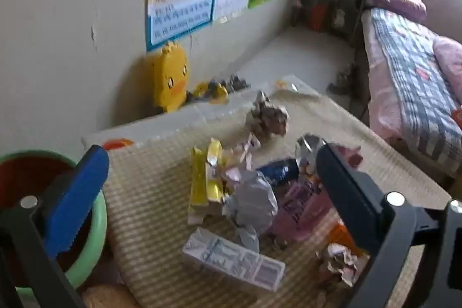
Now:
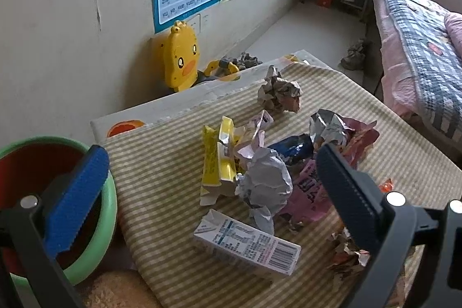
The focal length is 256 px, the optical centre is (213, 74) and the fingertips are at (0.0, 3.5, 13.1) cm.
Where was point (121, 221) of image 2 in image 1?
[110, 236]
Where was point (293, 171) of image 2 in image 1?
[279, 193]
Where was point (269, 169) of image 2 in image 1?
[256, 191]
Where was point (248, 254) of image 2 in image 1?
[234, 271]
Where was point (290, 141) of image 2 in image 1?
[276, 164]
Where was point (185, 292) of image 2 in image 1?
[172, 306]
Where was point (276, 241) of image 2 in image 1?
[261, 259]
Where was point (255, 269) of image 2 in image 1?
[240, 285]
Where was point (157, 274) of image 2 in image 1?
[145, 288]
